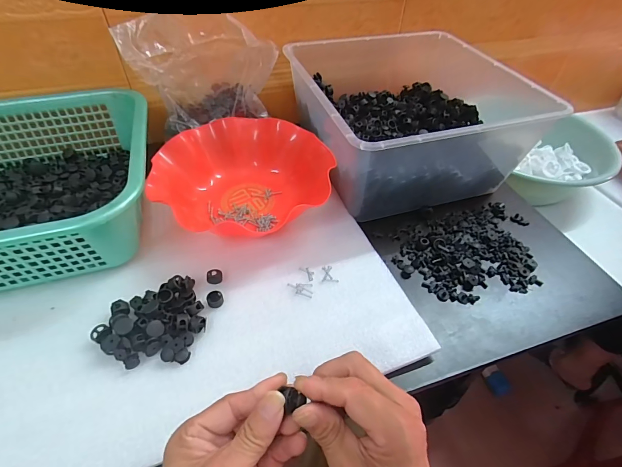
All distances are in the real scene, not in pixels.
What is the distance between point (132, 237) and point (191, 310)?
0.123 m

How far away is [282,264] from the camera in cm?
41.3

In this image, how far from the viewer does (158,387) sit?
1.031 feet

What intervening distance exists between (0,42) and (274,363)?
1.713ft

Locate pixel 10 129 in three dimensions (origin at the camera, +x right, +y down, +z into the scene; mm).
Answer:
(-435, -150, 497)

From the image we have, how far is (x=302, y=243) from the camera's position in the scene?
0.434m

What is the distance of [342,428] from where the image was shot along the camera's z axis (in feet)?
0.771

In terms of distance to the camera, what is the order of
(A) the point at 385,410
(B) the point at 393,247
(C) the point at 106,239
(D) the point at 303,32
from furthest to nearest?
(D) the point at 303,32, (B) the point at 393,247, (C) the point at 106,239, (A) the point at 385,410

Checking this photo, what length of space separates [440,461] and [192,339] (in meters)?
0.933

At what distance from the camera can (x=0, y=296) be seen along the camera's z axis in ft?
1.214

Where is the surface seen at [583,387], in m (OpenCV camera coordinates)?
(0.841, 0.473, 1.060)

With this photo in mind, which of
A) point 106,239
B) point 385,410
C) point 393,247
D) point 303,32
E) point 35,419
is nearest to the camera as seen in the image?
point 385,410

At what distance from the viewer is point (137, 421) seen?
0.968ft

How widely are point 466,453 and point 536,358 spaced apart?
1.272ft

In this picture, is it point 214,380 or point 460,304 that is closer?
point 214,380

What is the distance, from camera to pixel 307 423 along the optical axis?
22.7 centimetres

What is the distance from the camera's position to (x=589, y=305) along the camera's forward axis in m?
0.403

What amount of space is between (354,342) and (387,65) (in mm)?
517

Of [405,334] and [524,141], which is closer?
[405,334]

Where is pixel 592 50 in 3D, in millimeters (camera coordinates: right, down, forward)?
(633, -412, 772)

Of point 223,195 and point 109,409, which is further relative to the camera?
point 223,195

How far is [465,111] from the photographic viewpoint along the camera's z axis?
0.555 metres
